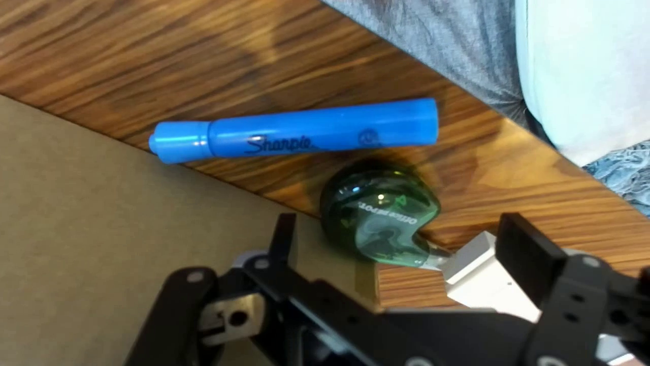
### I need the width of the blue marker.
1.7 cm.

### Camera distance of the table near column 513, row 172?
17.1 cm.

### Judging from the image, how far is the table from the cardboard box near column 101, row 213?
17.4 cm.

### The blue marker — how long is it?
12.0 cm.

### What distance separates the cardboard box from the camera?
14.2 cm.

